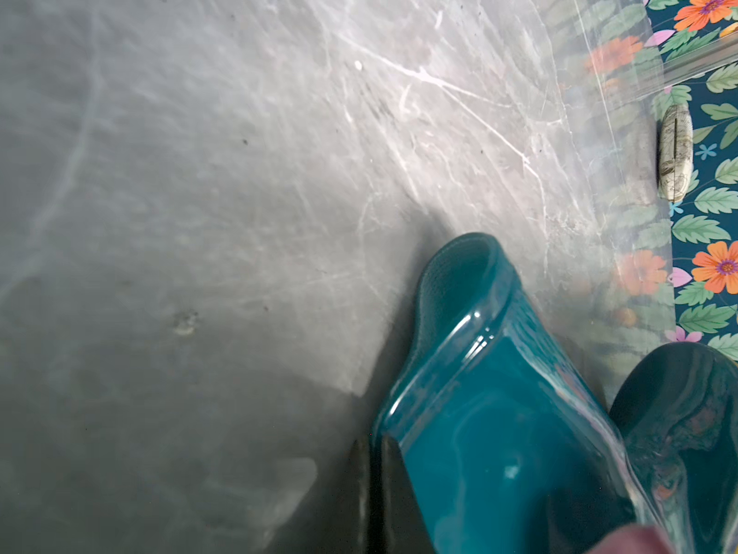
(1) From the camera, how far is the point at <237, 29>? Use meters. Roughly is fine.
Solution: 0.08 meters
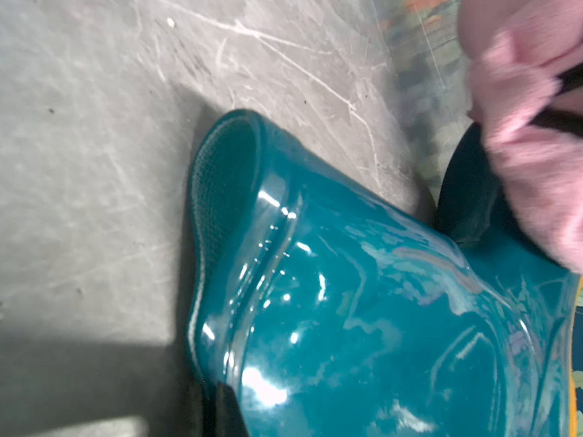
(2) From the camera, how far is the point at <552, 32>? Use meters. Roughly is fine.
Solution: 0.20 meters
